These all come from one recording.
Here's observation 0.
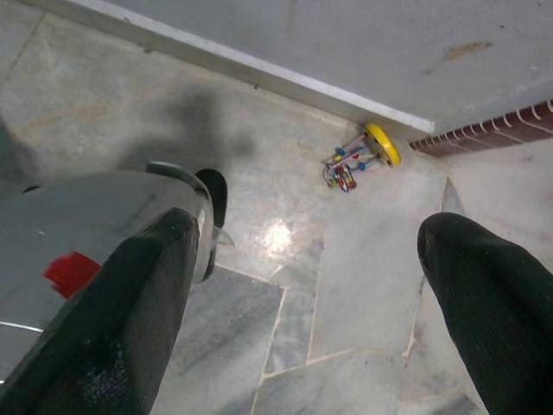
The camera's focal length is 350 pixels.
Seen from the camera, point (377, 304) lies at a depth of 66.4 cm.
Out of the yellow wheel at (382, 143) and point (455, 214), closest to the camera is point (455, 214).
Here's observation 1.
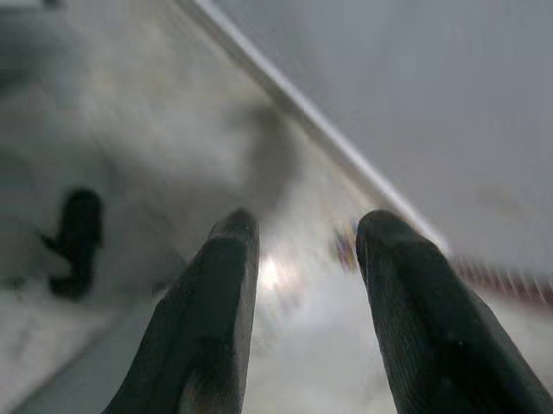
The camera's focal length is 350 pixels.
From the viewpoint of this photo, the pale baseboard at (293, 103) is 58.0 cm away.
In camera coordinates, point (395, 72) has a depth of 30.4 cm.
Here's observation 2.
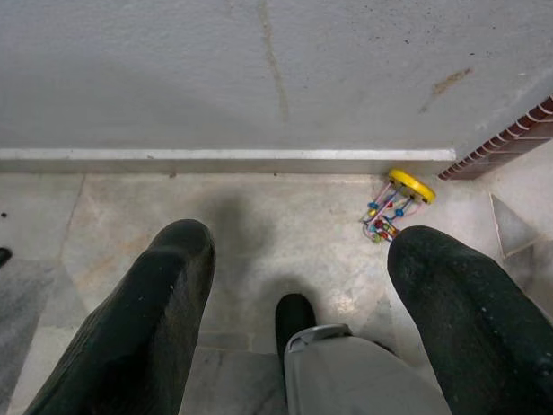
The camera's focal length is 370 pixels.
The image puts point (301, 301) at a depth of 63.3 cm.
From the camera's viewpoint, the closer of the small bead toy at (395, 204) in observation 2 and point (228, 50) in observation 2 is point (228, 50) in observation 2.
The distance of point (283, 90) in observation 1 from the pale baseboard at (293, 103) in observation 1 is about 2.7 cm.
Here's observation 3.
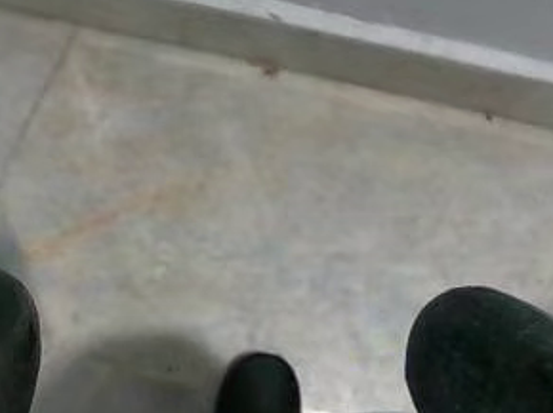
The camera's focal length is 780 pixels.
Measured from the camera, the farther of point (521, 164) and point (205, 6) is point (521, 164).
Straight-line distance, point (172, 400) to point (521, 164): 37.1 cm.
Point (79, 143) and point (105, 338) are 17.4 cm apart.
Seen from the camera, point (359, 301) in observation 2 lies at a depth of 64.1 cm.
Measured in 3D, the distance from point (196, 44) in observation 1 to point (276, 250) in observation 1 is 41.9 cm.
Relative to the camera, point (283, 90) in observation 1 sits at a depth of 58.0 cm.
